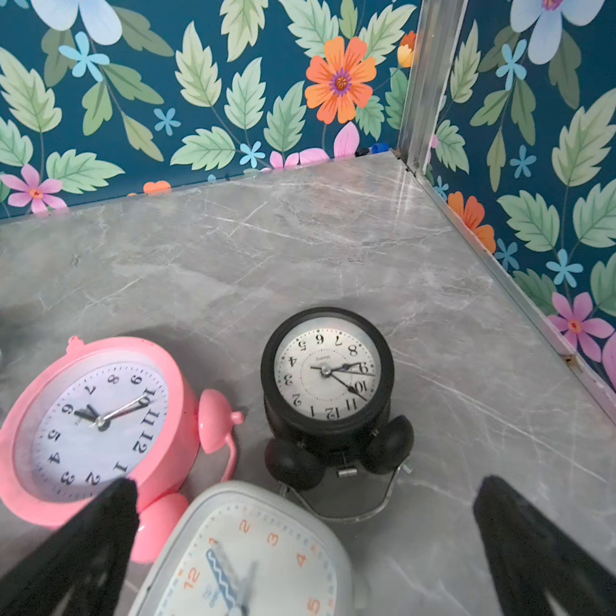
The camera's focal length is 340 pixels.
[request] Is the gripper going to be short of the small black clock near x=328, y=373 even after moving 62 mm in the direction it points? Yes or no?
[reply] Yes
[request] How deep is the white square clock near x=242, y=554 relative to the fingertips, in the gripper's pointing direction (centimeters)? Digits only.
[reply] 2.8
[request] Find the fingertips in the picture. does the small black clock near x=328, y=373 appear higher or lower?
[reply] Higher
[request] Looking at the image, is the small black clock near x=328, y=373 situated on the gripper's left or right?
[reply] right
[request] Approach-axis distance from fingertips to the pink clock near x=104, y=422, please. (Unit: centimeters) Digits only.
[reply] 9.4
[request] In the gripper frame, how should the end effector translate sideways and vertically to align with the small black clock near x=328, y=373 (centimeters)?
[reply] right by 1.9, then down by 4.6
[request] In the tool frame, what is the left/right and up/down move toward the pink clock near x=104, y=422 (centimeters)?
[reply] left by 11.9, then down by 6.9
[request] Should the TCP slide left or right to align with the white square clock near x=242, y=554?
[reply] left
